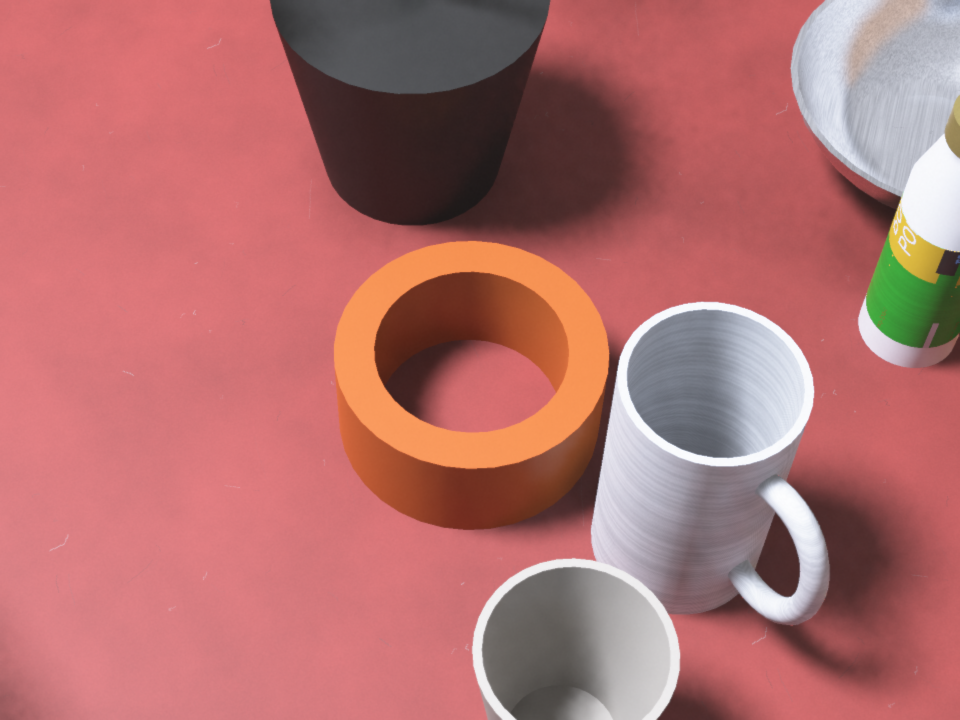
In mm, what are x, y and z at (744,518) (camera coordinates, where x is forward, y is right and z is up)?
(583, 92, -55)

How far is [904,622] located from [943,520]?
50 millimetres

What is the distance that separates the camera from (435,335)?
2.303 ft

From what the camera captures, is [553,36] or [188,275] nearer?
[188,275]

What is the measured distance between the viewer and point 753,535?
602 millimetres

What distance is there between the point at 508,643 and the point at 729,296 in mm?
218

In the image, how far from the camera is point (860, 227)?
750 millimetres

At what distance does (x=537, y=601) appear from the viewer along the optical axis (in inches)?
22.54

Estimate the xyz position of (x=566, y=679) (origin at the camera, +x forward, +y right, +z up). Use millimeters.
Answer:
(615, 32, -118)

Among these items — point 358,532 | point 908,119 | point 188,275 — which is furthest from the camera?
point 908,119

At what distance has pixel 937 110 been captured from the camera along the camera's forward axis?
78.5 cm

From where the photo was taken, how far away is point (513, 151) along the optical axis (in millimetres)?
770

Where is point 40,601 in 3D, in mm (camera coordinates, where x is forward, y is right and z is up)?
(637, -168, -92)

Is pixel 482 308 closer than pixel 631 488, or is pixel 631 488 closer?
pixel 631 488

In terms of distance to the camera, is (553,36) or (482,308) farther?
(553,36)

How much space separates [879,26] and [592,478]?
276 millimetres

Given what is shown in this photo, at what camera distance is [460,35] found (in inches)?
26.26

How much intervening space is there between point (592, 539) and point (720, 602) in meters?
0.06

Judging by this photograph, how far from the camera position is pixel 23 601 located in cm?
63.7

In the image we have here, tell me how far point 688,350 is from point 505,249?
0.11 m

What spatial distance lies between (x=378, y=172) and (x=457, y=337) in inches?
3.05

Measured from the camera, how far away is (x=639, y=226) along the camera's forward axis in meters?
0.75

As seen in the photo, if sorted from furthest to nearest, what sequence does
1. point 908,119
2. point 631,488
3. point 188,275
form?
point 908,119, point 188,275, point 631,488
